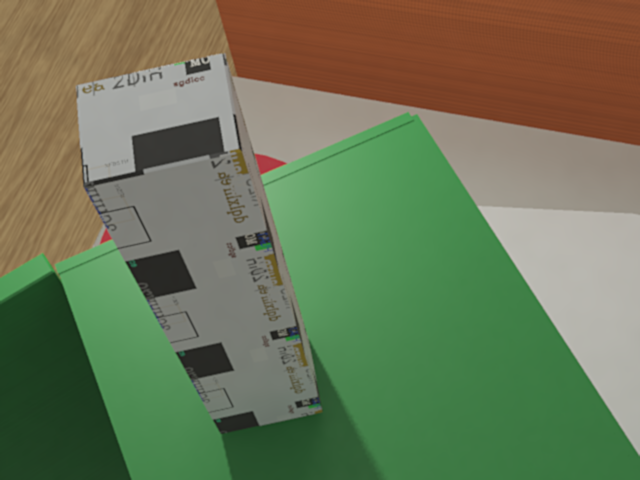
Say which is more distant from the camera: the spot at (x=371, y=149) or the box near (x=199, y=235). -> The farther one is the spot at (x=371, y=149).
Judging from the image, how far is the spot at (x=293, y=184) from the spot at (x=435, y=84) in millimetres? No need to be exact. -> Roughly 596 millimeters in a straight line.
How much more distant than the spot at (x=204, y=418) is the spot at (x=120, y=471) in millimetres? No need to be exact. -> It's 244 millimeters farther away.
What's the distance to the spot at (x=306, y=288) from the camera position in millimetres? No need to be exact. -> Depth: 495 millimeters.
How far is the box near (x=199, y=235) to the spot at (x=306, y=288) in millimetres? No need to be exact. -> Looks like 173 millimeters.
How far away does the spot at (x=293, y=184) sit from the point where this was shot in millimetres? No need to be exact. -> 527 millimeters, roughly.
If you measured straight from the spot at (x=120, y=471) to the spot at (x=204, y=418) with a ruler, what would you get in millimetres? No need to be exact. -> Best guess: 270 millimeters.
